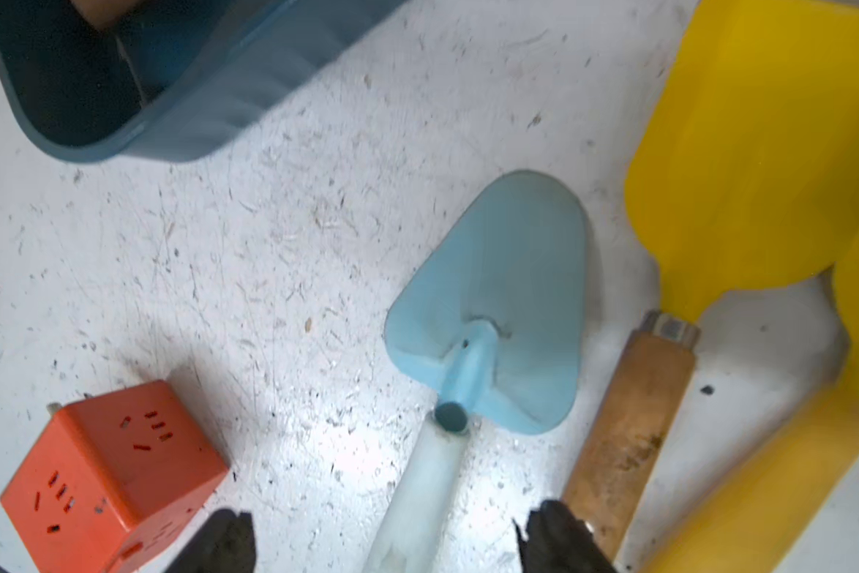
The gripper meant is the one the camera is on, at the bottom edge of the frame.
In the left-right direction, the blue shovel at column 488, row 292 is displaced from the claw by 4.1 centimeters to the right.
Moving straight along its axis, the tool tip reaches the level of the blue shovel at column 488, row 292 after 10.1 centimeters.
